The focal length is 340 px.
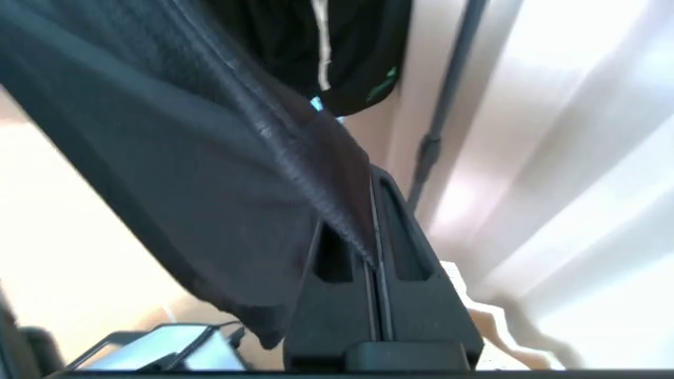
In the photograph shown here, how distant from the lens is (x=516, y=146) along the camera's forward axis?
0.685 meters

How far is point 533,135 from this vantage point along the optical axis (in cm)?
64.5

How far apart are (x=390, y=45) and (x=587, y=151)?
41.3 centimetres

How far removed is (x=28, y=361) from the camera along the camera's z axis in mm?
368

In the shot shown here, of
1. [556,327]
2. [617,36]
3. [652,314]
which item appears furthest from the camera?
[556,327]

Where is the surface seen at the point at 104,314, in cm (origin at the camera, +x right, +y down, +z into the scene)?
(-80.4, 42.9, 116.6)

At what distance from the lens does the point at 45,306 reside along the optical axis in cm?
117.3

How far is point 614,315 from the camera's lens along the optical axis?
0.724 metres

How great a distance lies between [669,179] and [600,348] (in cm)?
53.8

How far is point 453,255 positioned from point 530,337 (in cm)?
32.6

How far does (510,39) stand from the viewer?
1.782 feet

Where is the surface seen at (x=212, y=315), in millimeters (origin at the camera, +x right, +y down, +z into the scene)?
(-419, 423, 1149)

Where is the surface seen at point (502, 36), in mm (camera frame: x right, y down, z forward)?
(276, -255, 552)

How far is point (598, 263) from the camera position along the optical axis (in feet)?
2.257

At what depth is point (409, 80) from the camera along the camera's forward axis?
2.554ft

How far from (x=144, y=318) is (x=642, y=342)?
139.3cm

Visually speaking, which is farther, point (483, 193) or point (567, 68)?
point (483, 193)

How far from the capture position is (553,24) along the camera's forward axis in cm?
49.3

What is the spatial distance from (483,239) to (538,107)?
0.425m

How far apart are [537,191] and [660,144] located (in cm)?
23.1

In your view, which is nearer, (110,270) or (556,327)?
(556,327)

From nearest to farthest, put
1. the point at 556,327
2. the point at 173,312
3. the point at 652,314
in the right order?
the point at 652,314 → the point at 556,327 → the point at 173,312
